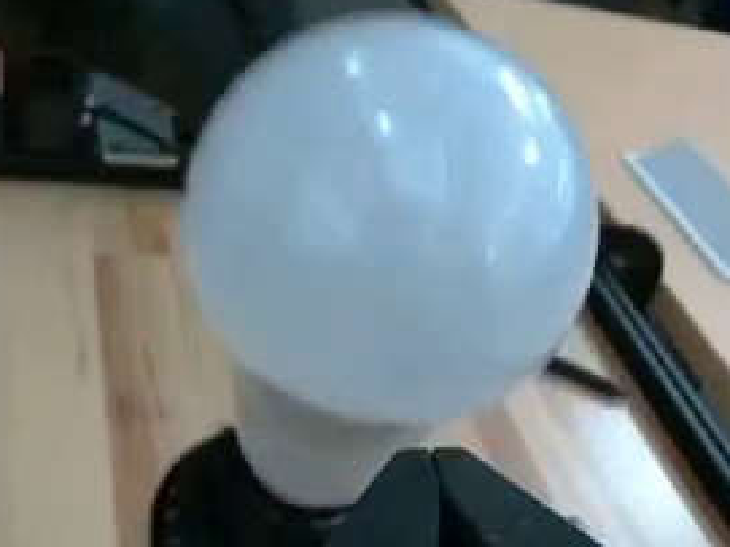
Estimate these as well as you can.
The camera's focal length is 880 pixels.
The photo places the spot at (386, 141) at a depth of 10.1 centimetres.
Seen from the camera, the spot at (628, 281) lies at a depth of 63.8 centimetres.
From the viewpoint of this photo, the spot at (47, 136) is 55.5 centimetres away.
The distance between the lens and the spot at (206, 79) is 17.2 centimetres.
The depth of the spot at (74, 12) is 18.5 centimetres.
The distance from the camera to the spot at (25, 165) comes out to 54.8 centimetres.
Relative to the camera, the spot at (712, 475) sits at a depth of 49.8 centimetres.
